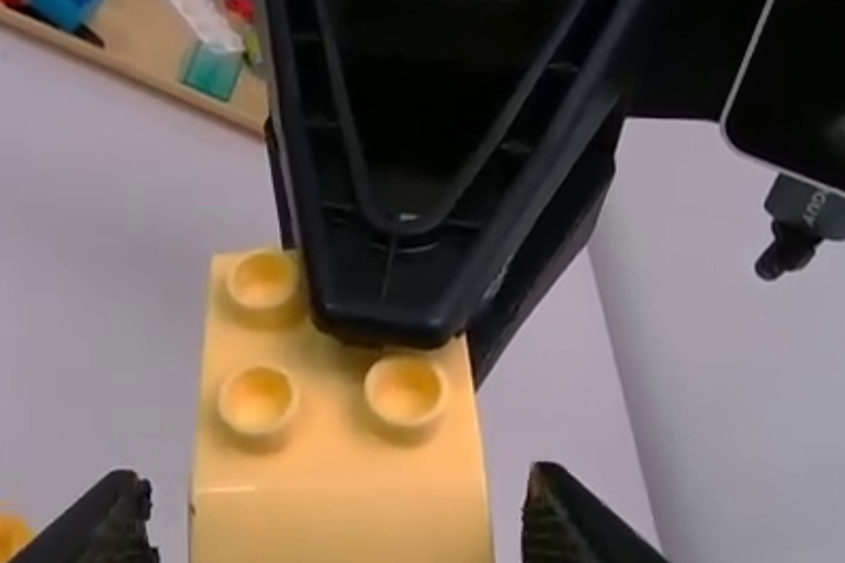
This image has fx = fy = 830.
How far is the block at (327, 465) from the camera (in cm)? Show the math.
Real span ≈ 3.1 cm
Edges: (193, 471), (483, 459)
Span in pixels = √((483 − 193)² + (471 − 459)²) = 290 px
Distance = focal length × real span / span in pixels = 830 × 3.1 / 290 = 8.9 cm
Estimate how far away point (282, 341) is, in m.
0.10
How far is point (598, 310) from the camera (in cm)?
64.1
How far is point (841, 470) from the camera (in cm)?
46.9
